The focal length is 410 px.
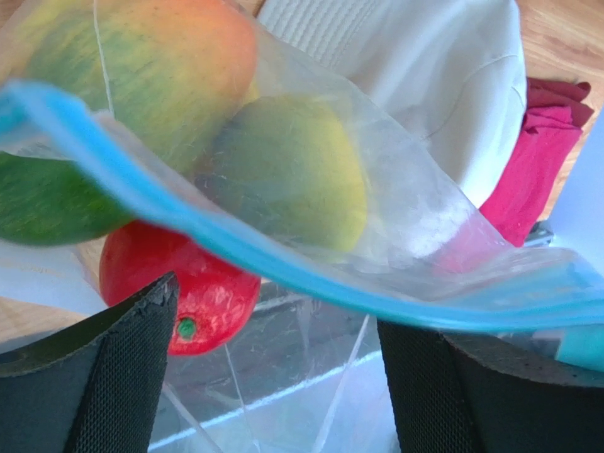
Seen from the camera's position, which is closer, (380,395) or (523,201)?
(523,201)

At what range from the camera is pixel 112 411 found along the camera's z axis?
0.084 metres

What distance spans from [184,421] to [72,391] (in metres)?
0.373

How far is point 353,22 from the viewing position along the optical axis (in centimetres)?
25.6

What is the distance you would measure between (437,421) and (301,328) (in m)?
0.358

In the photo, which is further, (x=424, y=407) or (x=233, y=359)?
(x=233, y=359)

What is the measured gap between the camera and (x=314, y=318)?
0.444m

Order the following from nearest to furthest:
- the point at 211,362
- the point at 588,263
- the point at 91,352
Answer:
the point at 91,352
the point at 211,362
the point at 588,263

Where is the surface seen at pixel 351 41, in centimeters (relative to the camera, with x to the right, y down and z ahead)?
(3.1, -11.6, 26.0)

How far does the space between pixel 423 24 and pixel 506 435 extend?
0.758 ft

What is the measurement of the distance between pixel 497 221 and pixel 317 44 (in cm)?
38.0

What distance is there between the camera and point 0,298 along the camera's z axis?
0.242 metres

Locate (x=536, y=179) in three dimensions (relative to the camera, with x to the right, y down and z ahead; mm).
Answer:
(310, -62, 558)

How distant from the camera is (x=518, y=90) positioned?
0.278 m

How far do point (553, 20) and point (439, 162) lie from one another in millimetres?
360

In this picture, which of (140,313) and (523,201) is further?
(523,201)

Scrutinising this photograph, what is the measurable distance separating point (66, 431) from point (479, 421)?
73mm

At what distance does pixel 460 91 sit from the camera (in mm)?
236

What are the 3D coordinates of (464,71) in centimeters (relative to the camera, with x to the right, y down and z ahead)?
(9.1, -8.7, 23.5)

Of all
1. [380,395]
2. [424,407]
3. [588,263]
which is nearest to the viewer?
[424,407]

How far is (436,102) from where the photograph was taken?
0.822 feet

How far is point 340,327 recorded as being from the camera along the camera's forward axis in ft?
1.584

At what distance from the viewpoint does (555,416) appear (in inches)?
2.25
